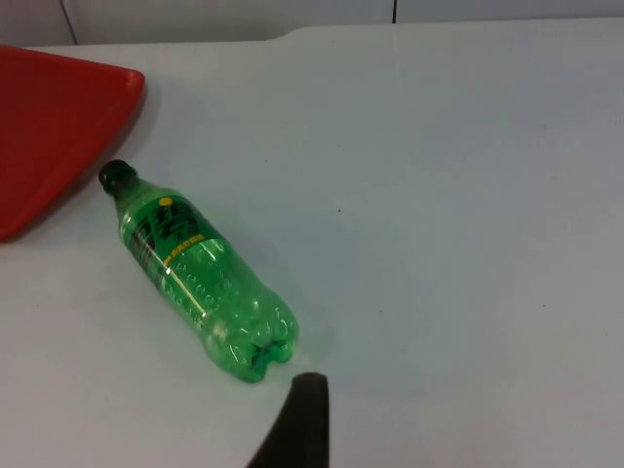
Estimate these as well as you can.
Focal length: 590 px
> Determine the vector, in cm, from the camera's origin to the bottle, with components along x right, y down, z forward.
-4.4, 5.2, 40.7
